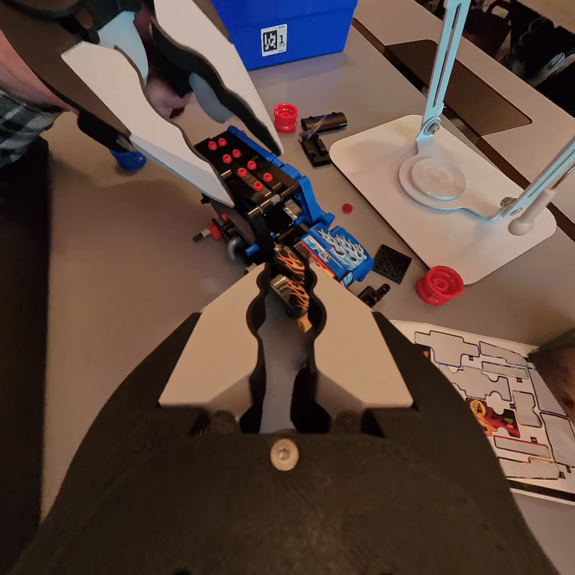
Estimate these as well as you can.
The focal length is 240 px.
I'd like the distance from the camera to the point at (213,325).
A: 8.7 cm
B: 6.2 cm
A
How much more distant than the point at (178,351) is the point at (372,160)?
A: 21.8 cm
B: 44.2 cm
A
How far away from the viewer does the point at (320,358) sit?
A: 4.5 cm
B: 1.6 cm
C: 2.7 cm
D: 7.5 cm
D
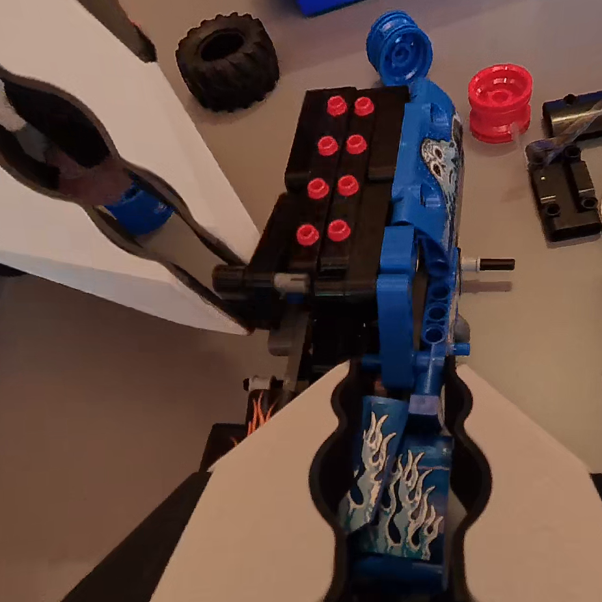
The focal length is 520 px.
I'd like the distance from the camera to the point at (503,79).
A: 28.1 cm
B: 58.1 cm
A
How much more distant than the point at (328,424) is the point at (165,217)?
A: 21.2 cm
B: 43.8 cm
A
How far away from the viewer does the point at (192,202) sit?
A: 23.2 cm
B: 34.9 cm
C: 15.4 cm
D: 10.3 cm
C
